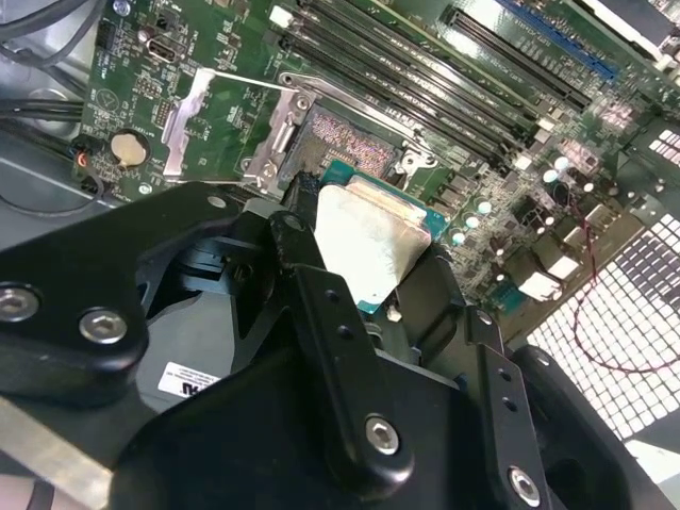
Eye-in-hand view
> ok so the point at <464, 220> and the point at <396, 194>, which one is further away from the camera in this shot
the point at <464, 220>
> The point at <396, 194> is how far from the point at <464, 220>?
~14.6 centimetres
> The point at <501, 467> is less than 20 centimetres from camera, true?
yes
> Which is nearest the camera out of the point at <417, 201> and the point at <552, 297>?
the point at <417, 201>
> So how far away from us is the point at <230, 354> in this picture?
~22.9 centimetres
> distance the point at <230, 354> and the point at <552, 297>
~20.4 centimetres
> What's the depth to the point at <36, 88>?
~24.7 centimetres
